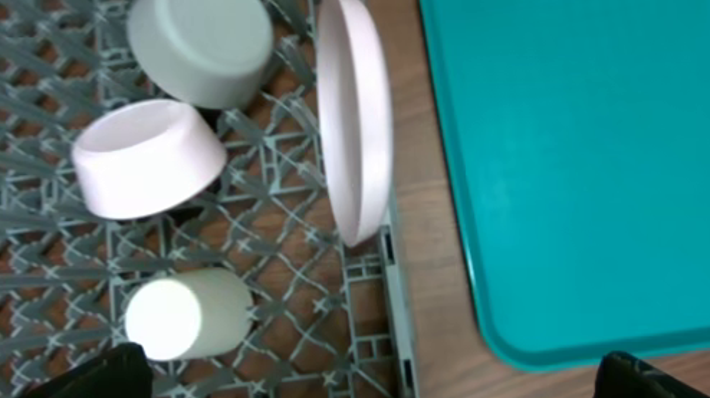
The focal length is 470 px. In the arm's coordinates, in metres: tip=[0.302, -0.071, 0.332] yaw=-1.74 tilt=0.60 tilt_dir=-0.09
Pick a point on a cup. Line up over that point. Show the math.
Cup: at (199, 23)
Where the gripper would land: (390, 301)
Gap right in the image ≈ -0.149 m
Gap up in the image ≈ 0.209 m
Image right, in the arm's axes = (cos(yaw), sin(yaw)) = (cos(-1.74), sin(-1.74)) = (-0.168, -0.986)
Image up, in the arm's axes = (-sin(yaw), cos(yaw)) = (0.986, -0.168)
Move = gap right × image right + gap up × image up = -0.149 × (-0.168, -0.986) + 0.209 × (0.986, -0.168) = (0.231, 0.112) m
New position = tip + move = (0.302, -0.071) + (0.231, 0.112) = (0.533, 0.041) m
Length of the move = √(0.231² + 0.112²) = 0.257 m
Lined up already (within 0.02 m)? 0.257 ≥ 0.02, so no
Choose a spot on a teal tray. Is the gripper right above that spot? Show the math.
Teal tray: at (647, 249)
Where the gripper would land: (390, 301)
Gap right in the image ≈ 0.231 m
Gap up in the image ≈ 0.045 m
Image right, in the arm's axes = (cos(yaw), sin(yaw)) = (cos(-1.74), sin(-1.74)) = (-0.168, -0.986)
Image up, in the arm's axes = (-sin(yaw), cos(yaw)) = (0.986, -0.168)
Move = gap right × image right + gap up × image up = 0.231 × (-0.168, -0.986) + 0.045 × (0.986, -0.168) = (0.006, -0.235) m
New position = tip + move = (0.302, -0.071) + (0.006, -0.235) = (0.308, -0.306) m
Length of the move = √(0.006² + (-0.235)²) = 0.235 m
Lined up (within 0.02 m)? 0.235 ≥ 0.02, so no
